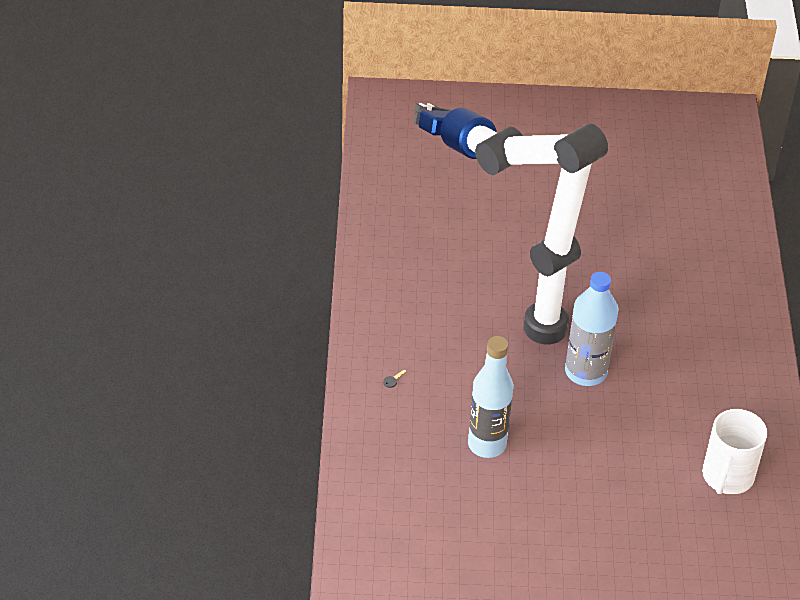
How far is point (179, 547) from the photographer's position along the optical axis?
3.511 m

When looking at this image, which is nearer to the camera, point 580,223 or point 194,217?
point 580,223

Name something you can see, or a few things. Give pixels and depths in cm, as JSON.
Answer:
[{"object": "bottle", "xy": [592, 333], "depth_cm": 290.1}]

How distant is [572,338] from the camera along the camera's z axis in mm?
2941

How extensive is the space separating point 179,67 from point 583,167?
191.5 cm

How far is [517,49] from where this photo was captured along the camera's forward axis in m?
3.428

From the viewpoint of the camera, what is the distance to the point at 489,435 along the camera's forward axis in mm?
2847

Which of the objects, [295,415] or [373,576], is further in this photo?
[295,415]

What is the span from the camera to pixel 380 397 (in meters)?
2.962

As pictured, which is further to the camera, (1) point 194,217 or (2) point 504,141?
(1) point 194,217

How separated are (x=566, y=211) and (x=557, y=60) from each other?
68.6cm

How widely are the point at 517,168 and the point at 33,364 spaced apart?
112.4 cm

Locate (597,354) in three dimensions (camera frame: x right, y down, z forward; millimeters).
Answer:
(309, 85, 2937)

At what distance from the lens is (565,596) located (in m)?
2.718

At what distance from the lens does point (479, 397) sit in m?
2.795

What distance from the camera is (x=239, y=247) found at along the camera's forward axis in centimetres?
404.9

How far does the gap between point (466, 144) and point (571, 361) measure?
1.268ft

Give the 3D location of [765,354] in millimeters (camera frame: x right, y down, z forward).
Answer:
(594, 89, 3050)
